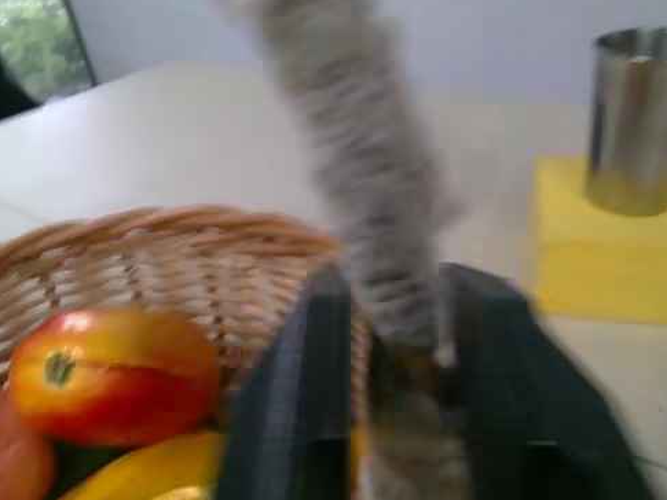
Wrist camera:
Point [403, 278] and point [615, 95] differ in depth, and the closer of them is point [403, 278].
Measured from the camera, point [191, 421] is 8 inches away.
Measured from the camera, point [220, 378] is 9 inches away.
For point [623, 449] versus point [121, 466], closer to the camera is point [623, 449].
